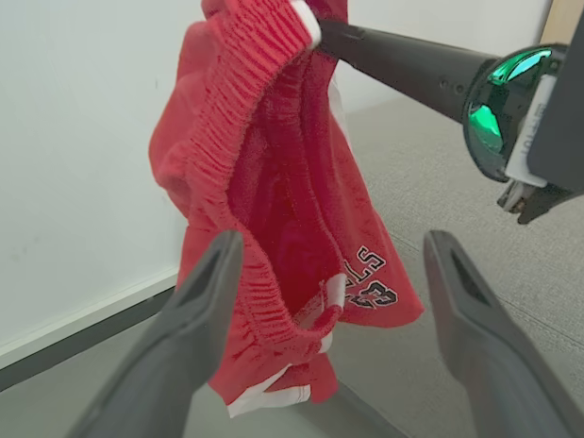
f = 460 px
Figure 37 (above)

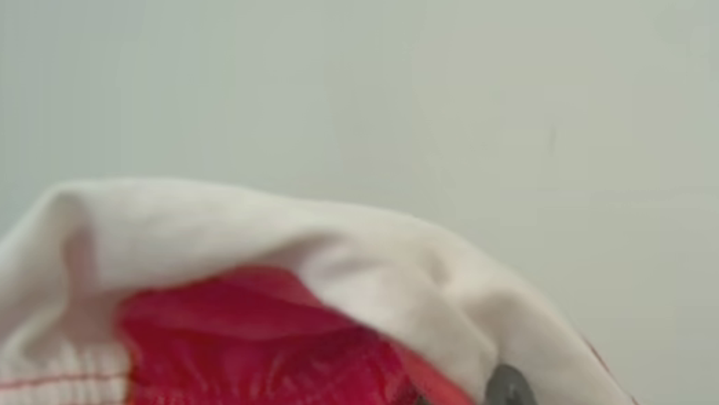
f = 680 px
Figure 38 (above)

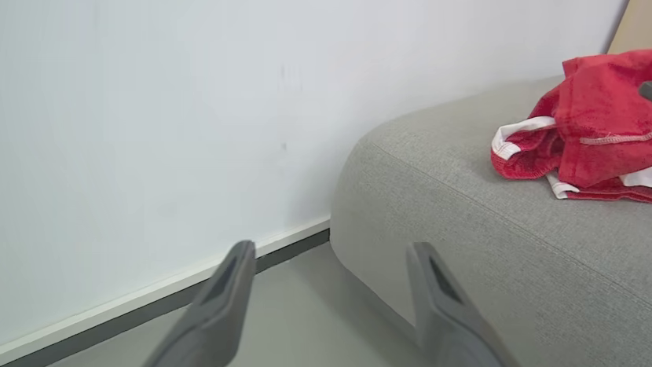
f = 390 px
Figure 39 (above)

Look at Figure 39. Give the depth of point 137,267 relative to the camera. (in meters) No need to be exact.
0.58
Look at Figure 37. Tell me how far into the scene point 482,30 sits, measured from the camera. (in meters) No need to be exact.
1.12
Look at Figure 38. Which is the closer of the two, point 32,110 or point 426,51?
point 426,51
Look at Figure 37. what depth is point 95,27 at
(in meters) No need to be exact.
0.54
